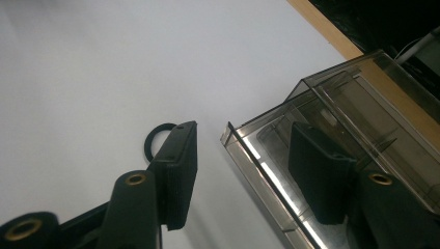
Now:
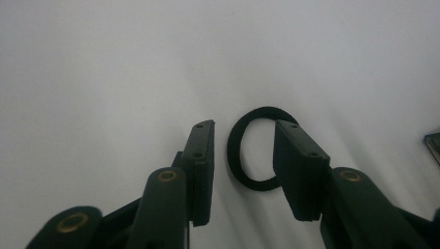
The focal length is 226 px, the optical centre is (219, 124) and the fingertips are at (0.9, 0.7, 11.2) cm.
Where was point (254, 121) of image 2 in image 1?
[158, 133]
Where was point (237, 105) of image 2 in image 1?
[147, 125]
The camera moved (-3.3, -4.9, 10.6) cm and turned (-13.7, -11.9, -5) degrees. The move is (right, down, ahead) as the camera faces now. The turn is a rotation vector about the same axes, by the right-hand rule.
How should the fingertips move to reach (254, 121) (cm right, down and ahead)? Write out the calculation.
Match in image 1: (158, 133)
Lens distortion: small
Without the rotation = (158, 133) rotated by (13.7, 11.9, 5) degrees = (208, 76)
Disparity in x = 208 - 254 = -46 px
Pixels from centre = 208 - 219 = -11 px
Depth = (focal length · move right - pixels from centre · move ahead) / disparity = (226 · (-3.3) - (-11) · 10.6) / (-46) = (-745.8 - (-116.6)) / (-46) = -629.2 / (-46) = 13.7 cm
Right of the camera = (x - centre x) · depth / focal length = (254 - 219) · 13.7 / 226 = 2.1 cm
Down from the camera = (y - centre y) · depth / focal length = (121 - 124) · 13.7 / 226 = -0.2 cm
Offset = (right, down, depth) - fingertips = (2.1, -0.2, 13.7) - (0.9, 0.7, 11.2) = (1.2, -0.9, 2.5) cm
Between the fingers? no
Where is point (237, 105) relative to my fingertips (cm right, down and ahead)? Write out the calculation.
Match in image 1: (147, 125)
Lens distortion: small
Without the rotation = (147, 125) rotated by (13.7, 11.9, 5) degrees = (197, 67)
Disparity in x = 197 - 237 = -40 px
Pixels from centre = 197 - 219 = -22 px
Depth = (focal length · move right - pixels from centre · move ahead) / disparity = (226 · (-3.3) - (-22) · 10.6) / (-40) = (-745.8 - (-233.2)) / (-40) = -512.6 / (-40) = 12.8 cm
Right of the camera = (x - centre x) · depth / focal length = (237 - 219) · 12.8 / 226 = 1.0 cm
Down from the camera = (y - centre y) · depth / focal length = (105 - 124) · 12.8 / 226 = -1.1 cm
Offset = (right, down, depth) - fingertips = (1.0, -1.1, 12.8) - (0.9, 0.7, 11.2) = (0.1, -1.8, 1.6) cm
Between the fingers? no
